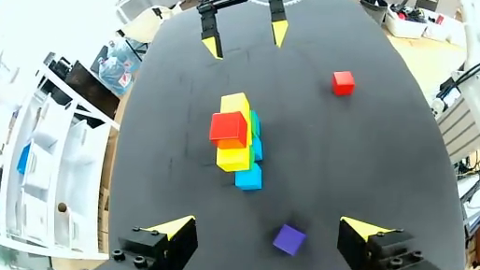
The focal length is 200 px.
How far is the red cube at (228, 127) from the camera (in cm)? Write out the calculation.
Physical span ≈ 3.5 cm
Edges: (228, 113), (228, 148)
Span in pixels = 148 - 113 = 35 px
Distance = focal length * physical span / span in pixels = 200 * 3.5 / 35 = 20.0 cm
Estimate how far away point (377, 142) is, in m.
0.274
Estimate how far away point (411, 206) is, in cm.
22.6
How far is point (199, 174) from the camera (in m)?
0.306
